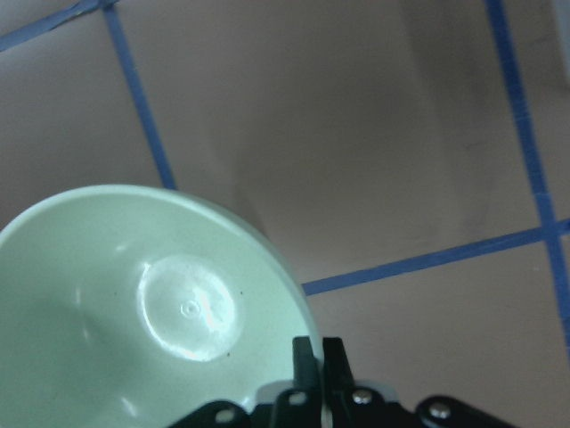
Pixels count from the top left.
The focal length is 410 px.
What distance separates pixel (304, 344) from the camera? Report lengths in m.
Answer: 0.15 m
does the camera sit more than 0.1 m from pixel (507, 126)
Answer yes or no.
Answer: Yes
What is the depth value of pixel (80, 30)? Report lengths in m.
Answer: 0.29 m
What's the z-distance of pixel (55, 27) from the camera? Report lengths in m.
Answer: 0.29 m
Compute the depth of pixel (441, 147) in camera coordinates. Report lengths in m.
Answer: 0.27 m
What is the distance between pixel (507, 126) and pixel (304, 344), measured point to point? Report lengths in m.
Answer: 0.20 m
